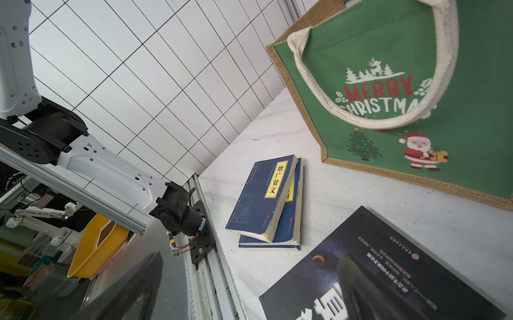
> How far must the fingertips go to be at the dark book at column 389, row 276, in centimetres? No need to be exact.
about 22 centimetres
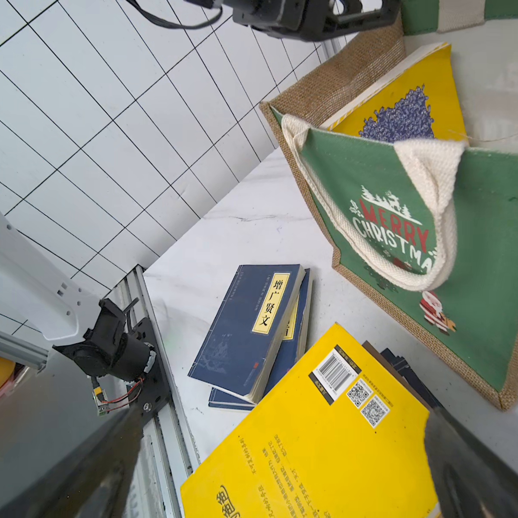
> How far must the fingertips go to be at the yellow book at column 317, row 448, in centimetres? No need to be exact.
about 16 centimetres
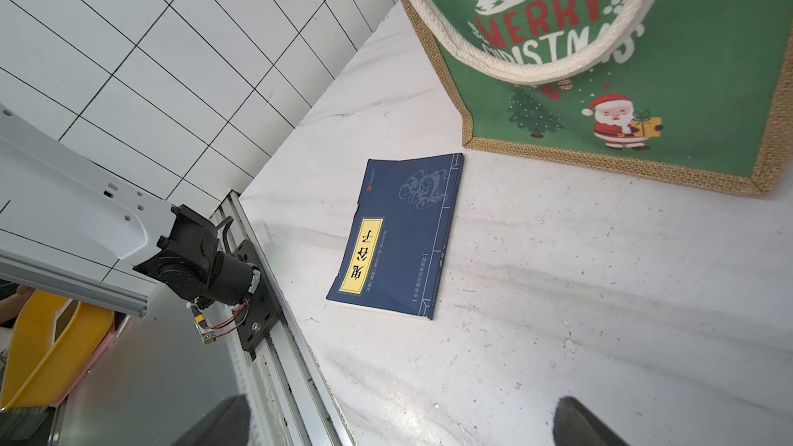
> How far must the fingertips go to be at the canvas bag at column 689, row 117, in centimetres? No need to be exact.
about 25 centimetres
